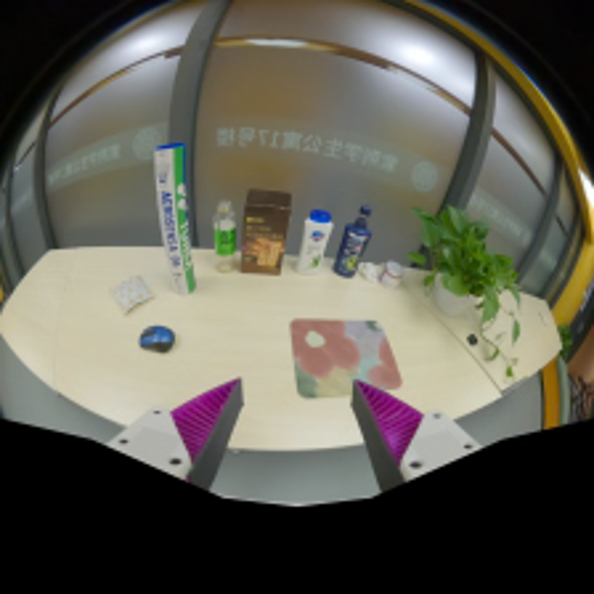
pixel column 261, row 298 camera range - 615 mm
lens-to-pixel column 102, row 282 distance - 542 mm
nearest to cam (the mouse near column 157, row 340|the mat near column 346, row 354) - The mouse
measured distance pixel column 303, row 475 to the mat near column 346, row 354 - 899 mm
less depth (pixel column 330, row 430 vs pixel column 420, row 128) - Pixel column 330, row 430
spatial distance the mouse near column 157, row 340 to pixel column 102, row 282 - 375 mm
